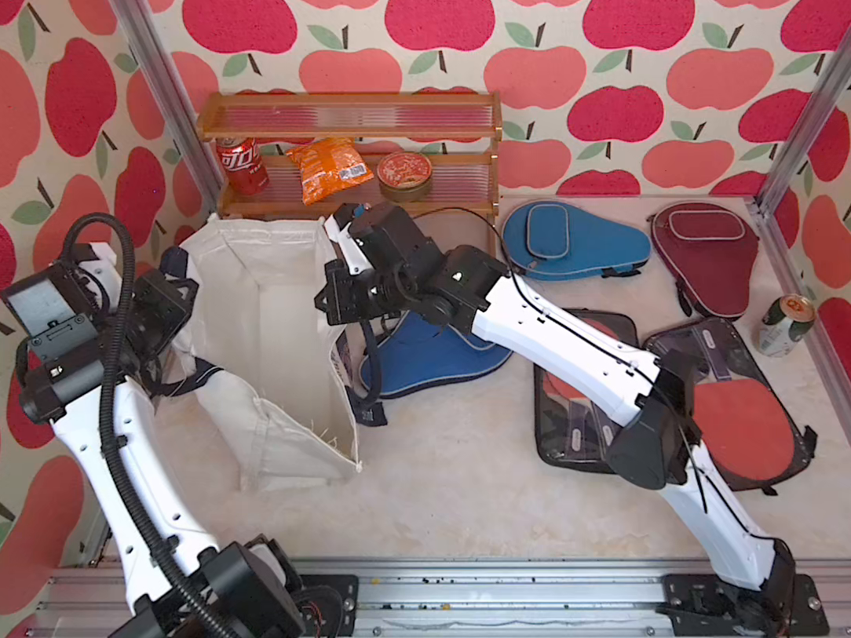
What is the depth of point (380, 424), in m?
0.895
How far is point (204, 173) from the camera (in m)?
1.181
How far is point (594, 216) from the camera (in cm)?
116.2
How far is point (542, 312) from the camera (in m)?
0.566
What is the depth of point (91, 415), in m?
0.458
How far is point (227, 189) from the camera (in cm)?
100.9
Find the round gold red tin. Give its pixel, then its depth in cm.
(403, 177), 100.3 cm
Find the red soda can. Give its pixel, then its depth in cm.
(241, 160), 95.7 cm
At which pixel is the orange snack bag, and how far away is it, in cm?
(328, 166), 100.6 cm
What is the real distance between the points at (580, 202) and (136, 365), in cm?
90.1
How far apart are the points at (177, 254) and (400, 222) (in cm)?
31.2
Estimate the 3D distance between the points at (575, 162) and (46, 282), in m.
0.949
